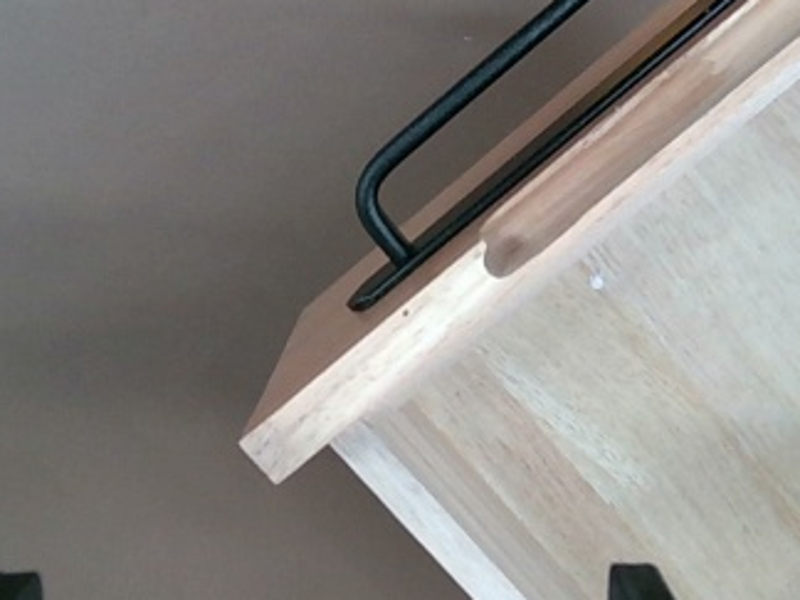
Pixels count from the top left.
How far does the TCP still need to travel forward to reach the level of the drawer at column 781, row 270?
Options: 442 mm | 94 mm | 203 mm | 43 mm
203 mm
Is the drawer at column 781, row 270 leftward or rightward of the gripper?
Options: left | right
right
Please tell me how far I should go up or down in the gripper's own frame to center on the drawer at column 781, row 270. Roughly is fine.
Up 4 mm.
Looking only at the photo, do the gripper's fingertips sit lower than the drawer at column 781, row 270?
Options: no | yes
yes
